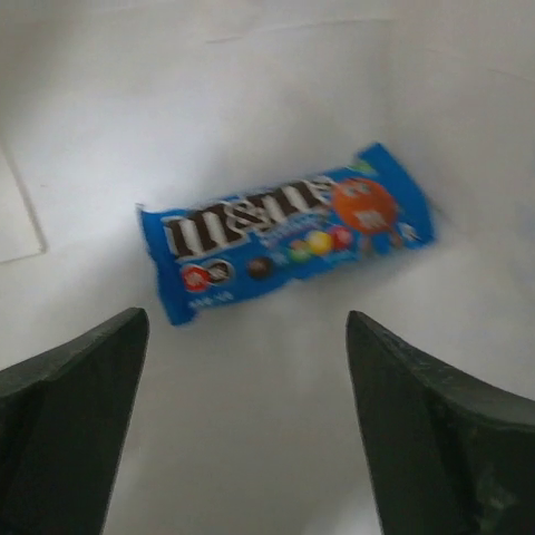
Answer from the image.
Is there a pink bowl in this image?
no
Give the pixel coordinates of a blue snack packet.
(284, 232)
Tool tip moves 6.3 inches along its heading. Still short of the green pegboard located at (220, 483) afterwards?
not found
